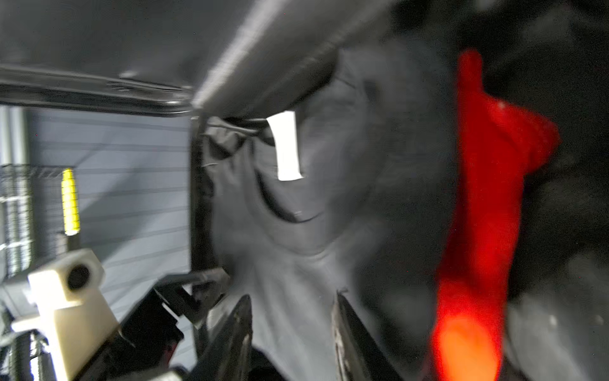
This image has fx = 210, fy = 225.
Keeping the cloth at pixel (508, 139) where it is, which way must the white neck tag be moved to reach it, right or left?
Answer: right
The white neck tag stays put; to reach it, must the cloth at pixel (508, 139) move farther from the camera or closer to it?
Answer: farther
